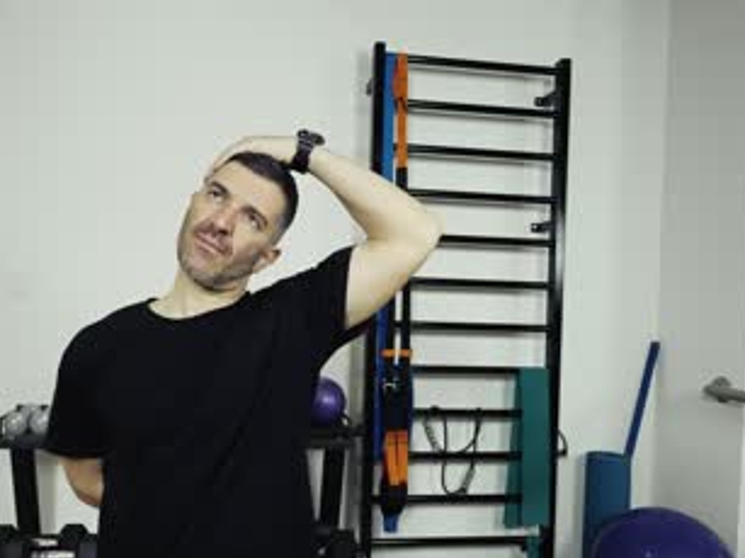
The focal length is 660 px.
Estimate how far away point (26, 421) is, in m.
2.322
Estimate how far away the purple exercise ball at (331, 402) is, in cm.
239.8
